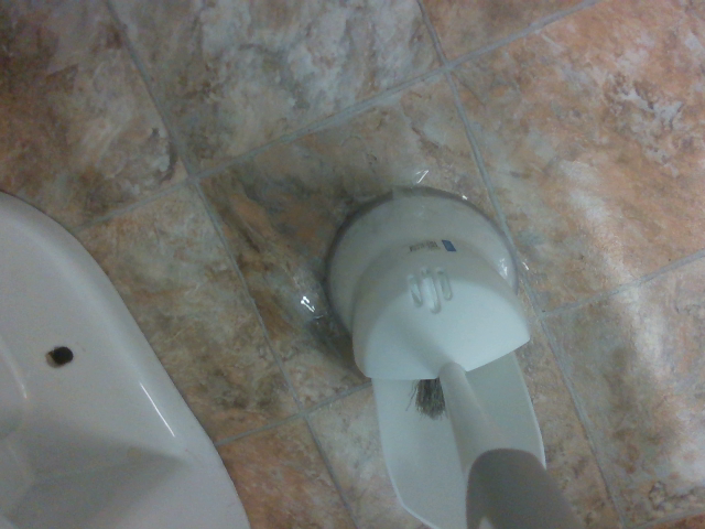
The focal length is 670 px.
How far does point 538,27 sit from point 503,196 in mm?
116

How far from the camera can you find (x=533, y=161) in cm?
47.5

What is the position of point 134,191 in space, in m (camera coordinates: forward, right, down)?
(0.486, -0.158, -0.049)

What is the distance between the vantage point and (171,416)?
50.6 centimetres

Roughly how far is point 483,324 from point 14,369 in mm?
361

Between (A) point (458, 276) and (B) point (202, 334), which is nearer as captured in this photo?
(A) point (458, 276)

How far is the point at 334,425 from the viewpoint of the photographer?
52.4cm

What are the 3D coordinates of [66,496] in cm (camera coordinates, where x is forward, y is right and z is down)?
(47.6, -20.3, 16.8)

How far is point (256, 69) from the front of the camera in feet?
1.53

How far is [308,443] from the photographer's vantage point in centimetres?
52.7

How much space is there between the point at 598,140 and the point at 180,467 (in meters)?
0.38

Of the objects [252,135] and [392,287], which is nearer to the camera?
[392,287]

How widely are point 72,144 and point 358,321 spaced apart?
261 millimetres

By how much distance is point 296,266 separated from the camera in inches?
19.55

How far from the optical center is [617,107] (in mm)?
466

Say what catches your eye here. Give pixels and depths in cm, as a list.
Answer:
- tiled floor [572, 144]: 47.2 cm

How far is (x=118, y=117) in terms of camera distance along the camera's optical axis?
1.555ft
